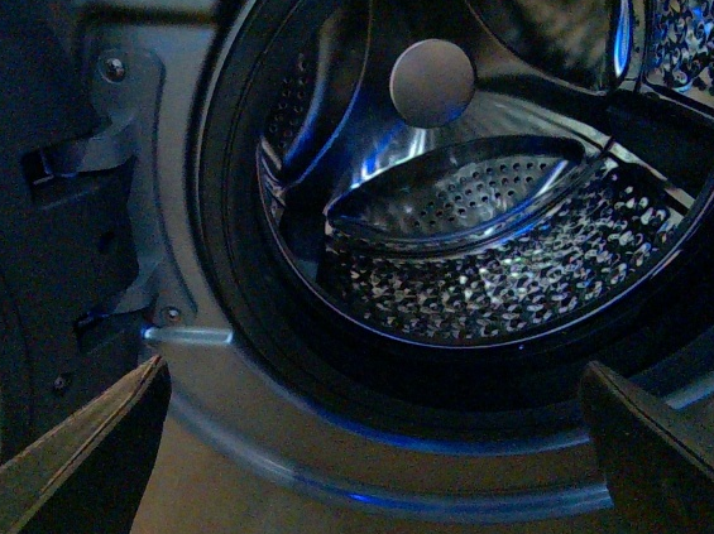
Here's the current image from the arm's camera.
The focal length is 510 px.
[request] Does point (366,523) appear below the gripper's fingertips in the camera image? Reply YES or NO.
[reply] YES
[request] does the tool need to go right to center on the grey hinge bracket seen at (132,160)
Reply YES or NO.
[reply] NO
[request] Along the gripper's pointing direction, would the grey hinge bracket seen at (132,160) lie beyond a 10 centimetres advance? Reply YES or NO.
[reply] YES
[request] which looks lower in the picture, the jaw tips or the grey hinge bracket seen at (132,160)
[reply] the jaw tips
